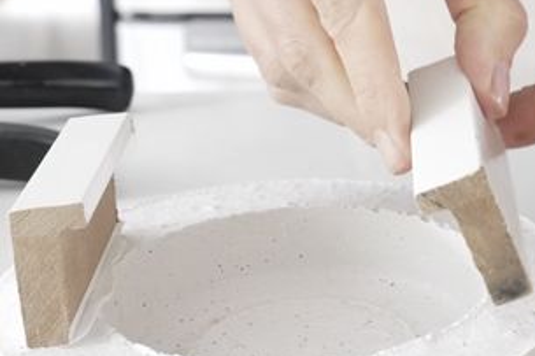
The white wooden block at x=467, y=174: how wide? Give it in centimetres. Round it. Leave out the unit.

3

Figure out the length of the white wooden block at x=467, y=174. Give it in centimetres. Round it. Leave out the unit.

7

